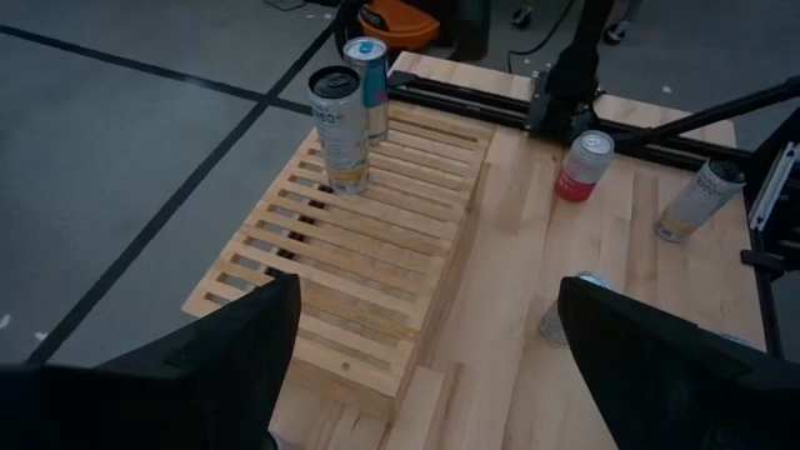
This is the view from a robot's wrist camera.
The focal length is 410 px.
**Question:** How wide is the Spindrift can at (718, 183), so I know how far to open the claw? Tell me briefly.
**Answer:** Measured across, the Spindrift can at (718, 183) comes to 2.2 in.

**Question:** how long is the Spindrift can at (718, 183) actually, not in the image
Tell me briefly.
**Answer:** Along its longest axis, the Spindrift can at (718, 183) measures 6.1 in.

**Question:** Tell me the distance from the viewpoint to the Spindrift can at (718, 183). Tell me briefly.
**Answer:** The camera sees the Spindrift can at (718, 183) at a depth of 22.6 in.

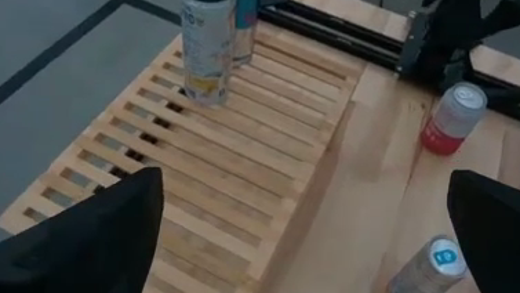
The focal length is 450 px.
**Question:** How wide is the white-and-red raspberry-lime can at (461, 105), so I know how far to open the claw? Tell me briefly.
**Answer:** Measured across, the white-and-red raspberry-lime can at (461, 105) comes to 2.4 in.

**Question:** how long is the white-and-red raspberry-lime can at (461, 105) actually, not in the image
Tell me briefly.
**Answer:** Along its longest axis, the white-and-red raspberry-lime can at (461, 105) measures 5.0 in.

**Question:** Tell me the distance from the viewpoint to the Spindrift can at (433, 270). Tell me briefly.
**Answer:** The camera sees the Spindrift can at (433, 270) at a depth of 19.6 in.

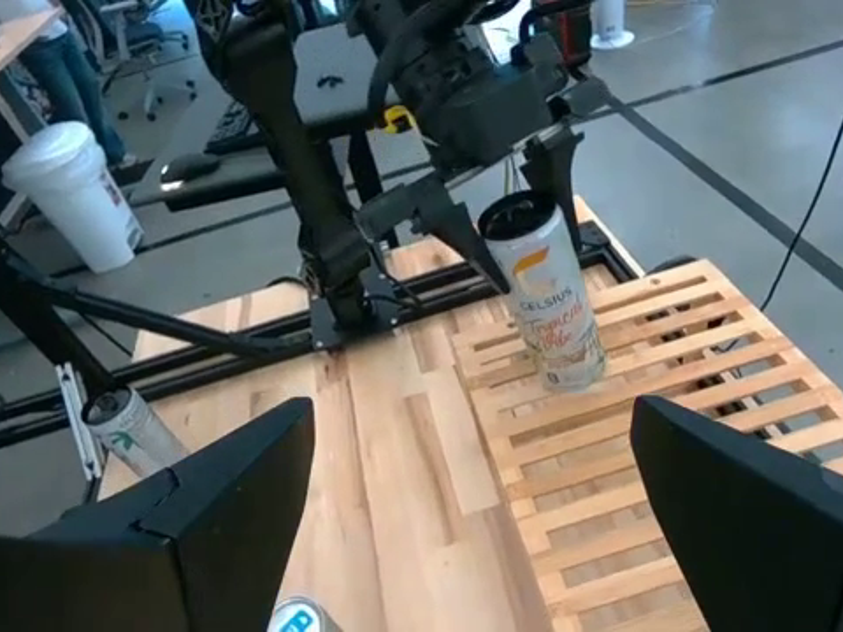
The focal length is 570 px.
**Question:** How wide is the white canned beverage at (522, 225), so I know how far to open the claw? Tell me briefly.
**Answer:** Measured across, the white canned beverage at (522, 225) comes to 2.1 in.

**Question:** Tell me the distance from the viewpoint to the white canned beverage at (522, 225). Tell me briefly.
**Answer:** The camera sees the white canned beverage at (522, 225) at a depth of 14.7 in.

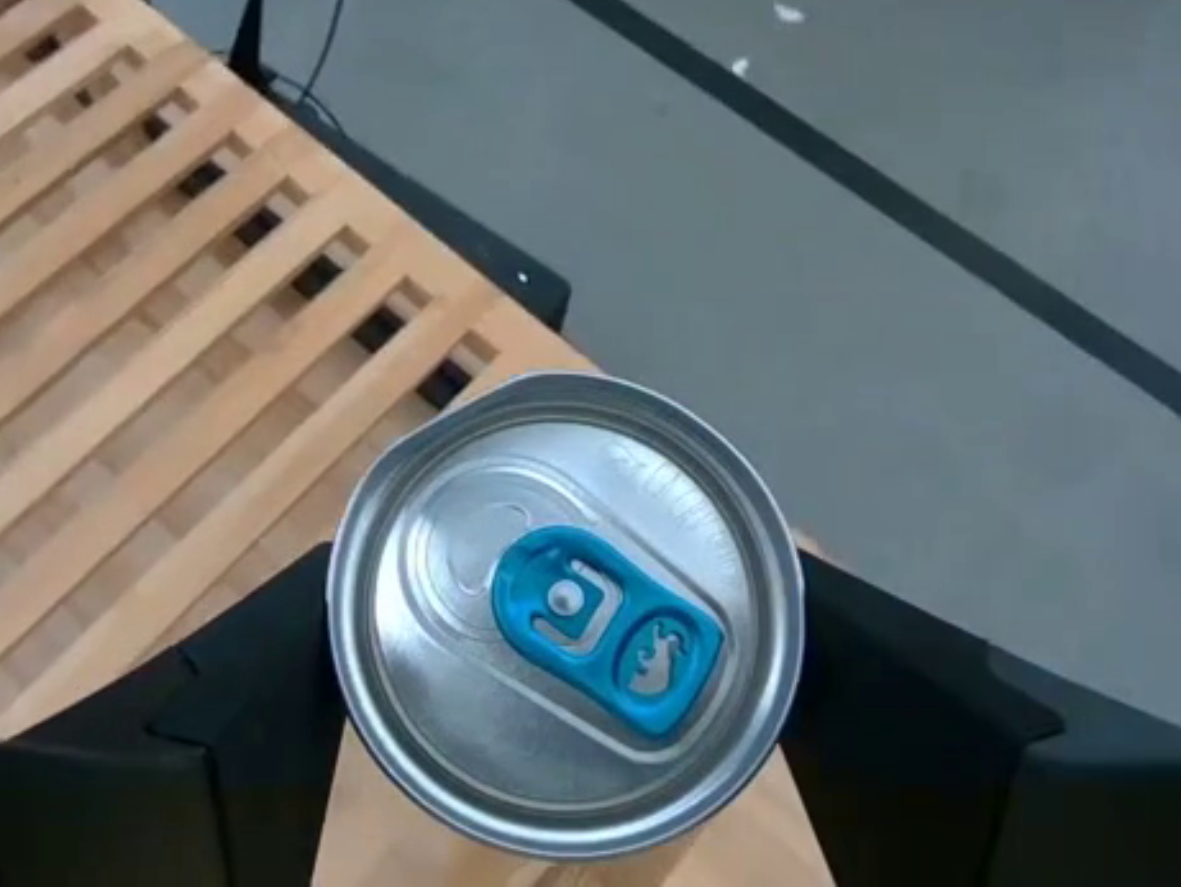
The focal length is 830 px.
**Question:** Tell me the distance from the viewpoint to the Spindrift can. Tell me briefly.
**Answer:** The camera sees the Spindrift can at a depth of 3.3 in.

